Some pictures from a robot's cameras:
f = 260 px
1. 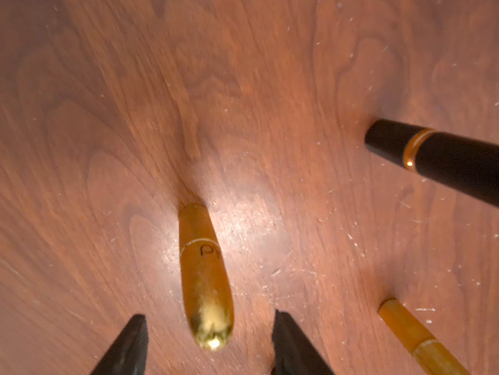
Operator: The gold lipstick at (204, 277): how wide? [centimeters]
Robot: 1.8 centimetres
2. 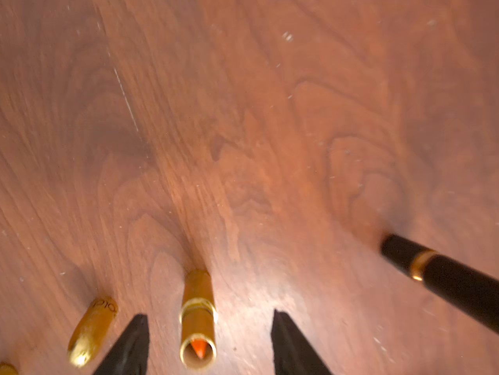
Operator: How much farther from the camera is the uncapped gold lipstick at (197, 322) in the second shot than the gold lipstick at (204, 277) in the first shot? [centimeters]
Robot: 2.8 centimetres
